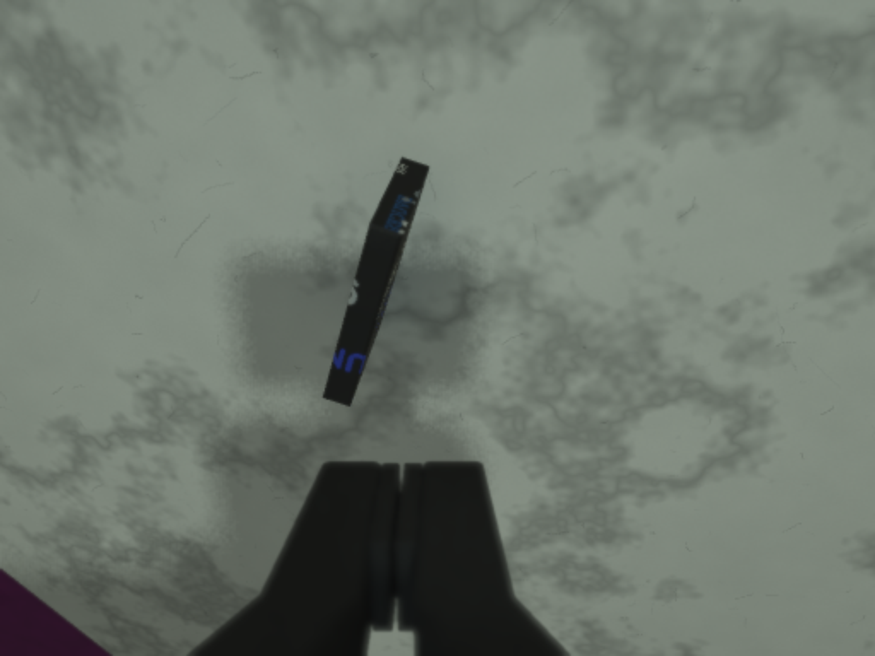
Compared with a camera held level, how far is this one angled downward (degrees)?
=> 53 deg.
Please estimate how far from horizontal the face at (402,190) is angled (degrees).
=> 90 deg.
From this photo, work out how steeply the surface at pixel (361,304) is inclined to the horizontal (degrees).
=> 1 deg.
